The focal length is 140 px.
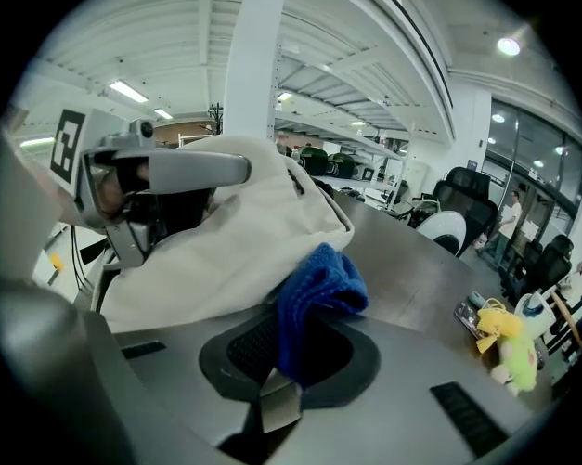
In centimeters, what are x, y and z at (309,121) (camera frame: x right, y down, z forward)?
(11.9, -73.4, 77.7)

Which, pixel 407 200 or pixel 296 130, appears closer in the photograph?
pixel 296 130

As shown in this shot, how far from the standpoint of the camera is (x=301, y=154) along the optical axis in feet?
3.604

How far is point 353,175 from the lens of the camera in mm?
1433

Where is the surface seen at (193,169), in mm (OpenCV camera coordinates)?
(-69, -45, 83)

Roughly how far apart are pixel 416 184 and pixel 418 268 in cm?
507.3

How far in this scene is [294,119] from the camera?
0.735m

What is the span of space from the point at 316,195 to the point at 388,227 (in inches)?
12.03

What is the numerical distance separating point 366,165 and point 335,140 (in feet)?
1.524

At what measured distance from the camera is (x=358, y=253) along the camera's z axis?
0.799 ft

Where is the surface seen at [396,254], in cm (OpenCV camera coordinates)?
(22.2, 4.6, 25.0)

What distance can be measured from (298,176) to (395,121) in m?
1.993

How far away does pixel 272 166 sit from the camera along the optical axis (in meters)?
0.176

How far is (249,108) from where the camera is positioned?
0.538 meters

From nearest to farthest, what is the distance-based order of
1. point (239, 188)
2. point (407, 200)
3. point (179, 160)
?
point (179, 160)
point (239, 188)
point (407, 200)

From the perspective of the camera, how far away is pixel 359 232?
1.031ft

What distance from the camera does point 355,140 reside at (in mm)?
1120

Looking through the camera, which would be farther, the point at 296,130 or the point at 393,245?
the point at 296,130

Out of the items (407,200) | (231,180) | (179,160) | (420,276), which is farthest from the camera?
(407,200)

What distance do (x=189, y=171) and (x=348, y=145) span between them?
1980mm

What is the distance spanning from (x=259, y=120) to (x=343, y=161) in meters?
0.940

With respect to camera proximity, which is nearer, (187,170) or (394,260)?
(187,170)

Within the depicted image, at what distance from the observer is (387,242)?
0.287 metres
